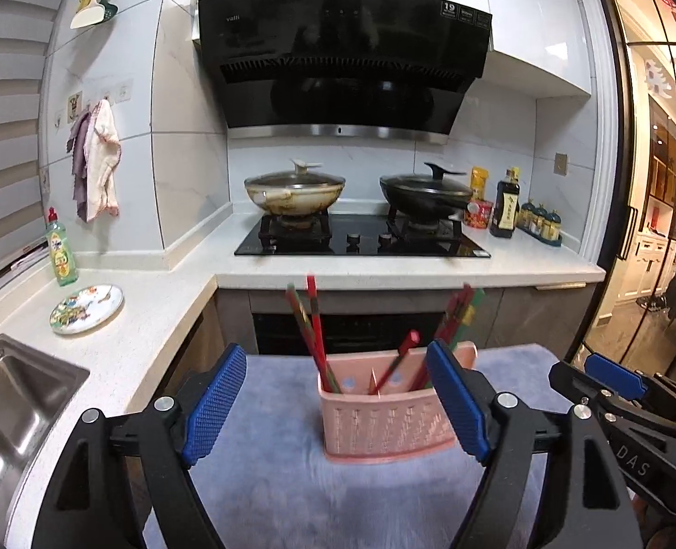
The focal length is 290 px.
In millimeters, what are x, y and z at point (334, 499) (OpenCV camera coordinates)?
(-3, 271, 266)

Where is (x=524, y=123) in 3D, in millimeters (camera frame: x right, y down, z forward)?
(910, -725, 1031)

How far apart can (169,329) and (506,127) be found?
147.6 centimetres

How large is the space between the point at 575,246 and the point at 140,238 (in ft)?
4.98

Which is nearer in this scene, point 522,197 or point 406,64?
point 406,64

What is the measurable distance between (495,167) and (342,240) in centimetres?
86.9

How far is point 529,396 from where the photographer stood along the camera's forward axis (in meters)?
0.38

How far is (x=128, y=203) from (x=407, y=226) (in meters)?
0.86

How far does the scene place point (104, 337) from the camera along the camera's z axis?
1.290ft

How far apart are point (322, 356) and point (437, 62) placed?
0.88 metres

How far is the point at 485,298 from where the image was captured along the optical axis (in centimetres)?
74.3

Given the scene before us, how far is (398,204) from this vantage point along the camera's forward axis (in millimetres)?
868

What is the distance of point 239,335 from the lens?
29.78 inches

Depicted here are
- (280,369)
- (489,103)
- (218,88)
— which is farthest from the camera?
(489,103)

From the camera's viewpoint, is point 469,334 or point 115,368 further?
point 469,334

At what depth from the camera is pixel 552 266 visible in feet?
2.48

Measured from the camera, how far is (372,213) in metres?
1.17

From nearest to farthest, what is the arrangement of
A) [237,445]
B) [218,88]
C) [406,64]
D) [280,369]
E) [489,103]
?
[237,445]
[280,369]
[406,64]
[218,88]
[489,103]

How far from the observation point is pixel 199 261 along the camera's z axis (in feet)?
2.33

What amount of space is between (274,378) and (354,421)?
0.721 ft

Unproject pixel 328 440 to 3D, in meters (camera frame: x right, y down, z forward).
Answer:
(-0.010, 0.198, 0.301)

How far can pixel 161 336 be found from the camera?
42.5 cm

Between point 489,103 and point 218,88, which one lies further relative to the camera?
point 489,103
